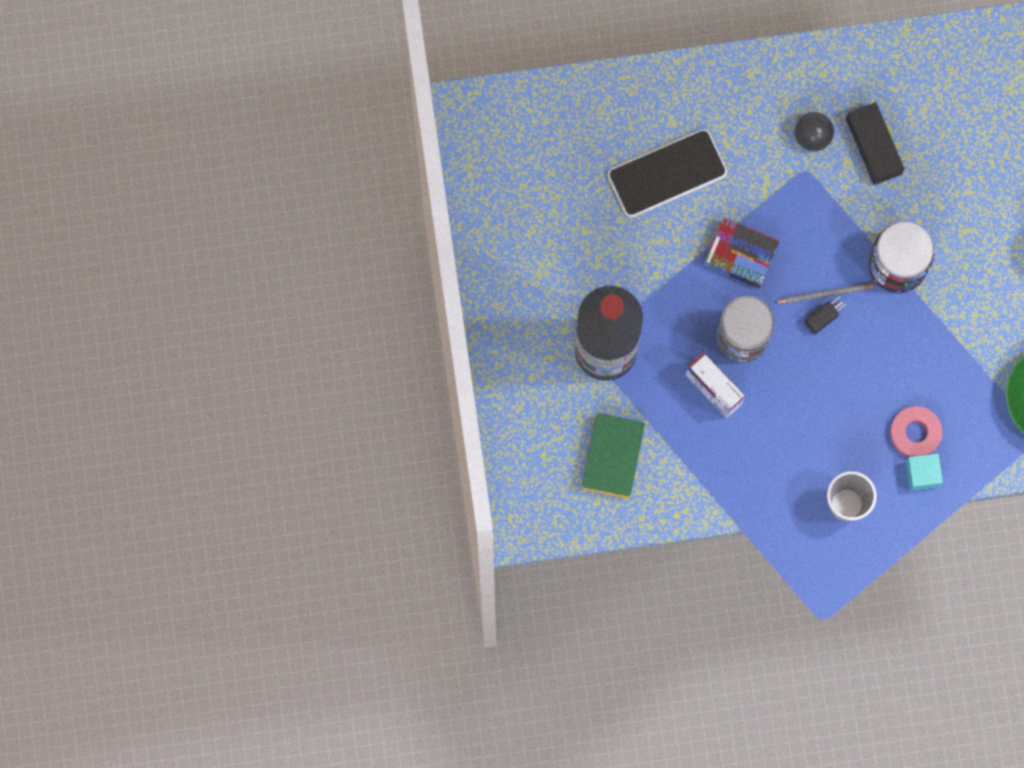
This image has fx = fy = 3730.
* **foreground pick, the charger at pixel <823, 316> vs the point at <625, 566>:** charger at pixel <823, 316>
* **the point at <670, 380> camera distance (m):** 5.23
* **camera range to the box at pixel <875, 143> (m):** 5.25
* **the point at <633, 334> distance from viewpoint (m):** 4.99
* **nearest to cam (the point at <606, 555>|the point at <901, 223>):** point at <901, 223>
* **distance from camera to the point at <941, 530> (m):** 6.11
